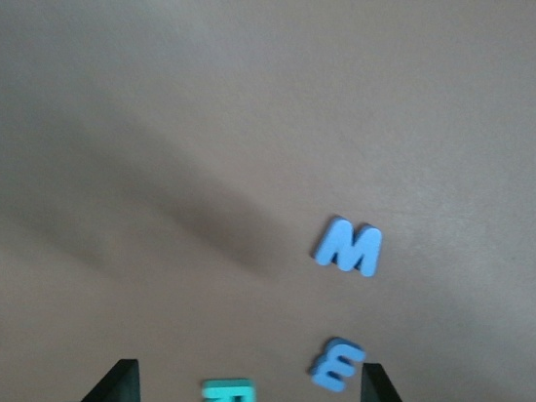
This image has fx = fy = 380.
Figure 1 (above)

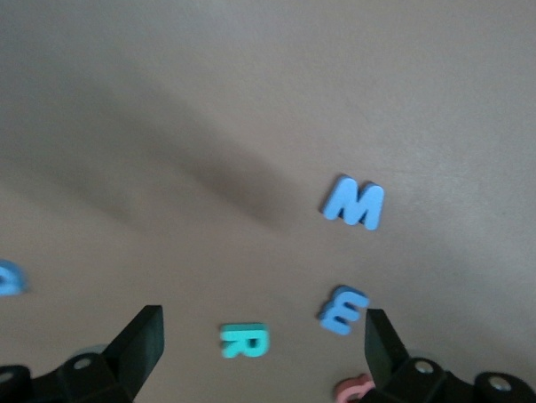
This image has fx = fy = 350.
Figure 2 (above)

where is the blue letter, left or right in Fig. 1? right
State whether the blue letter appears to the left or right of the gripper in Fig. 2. right
